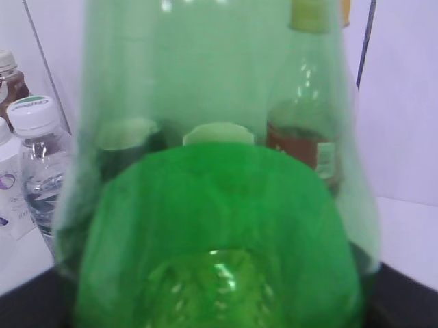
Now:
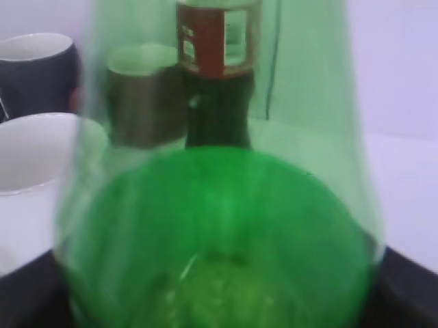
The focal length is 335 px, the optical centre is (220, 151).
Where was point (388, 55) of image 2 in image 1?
out of view
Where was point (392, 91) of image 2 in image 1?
out of view
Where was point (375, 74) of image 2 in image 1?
out of view
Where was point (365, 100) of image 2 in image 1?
out of view
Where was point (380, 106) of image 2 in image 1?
out of view
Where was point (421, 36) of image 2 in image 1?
out of view
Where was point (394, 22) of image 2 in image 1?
out of view
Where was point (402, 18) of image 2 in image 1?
out of view
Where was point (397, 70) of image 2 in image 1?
out of view
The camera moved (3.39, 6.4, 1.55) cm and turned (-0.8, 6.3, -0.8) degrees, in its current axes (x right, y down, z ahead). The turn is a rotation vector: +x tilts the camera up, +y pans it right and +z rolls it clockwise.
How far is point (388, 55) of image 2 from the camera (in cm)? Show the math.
Same point in image 1: out of view, so can't triangulate
Depth ≈ 32.5 cm
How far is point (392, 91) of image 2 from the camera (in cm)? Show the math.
Same point in image 1: out of view, so can't triangulate
Depth ≈ 33.7 cm
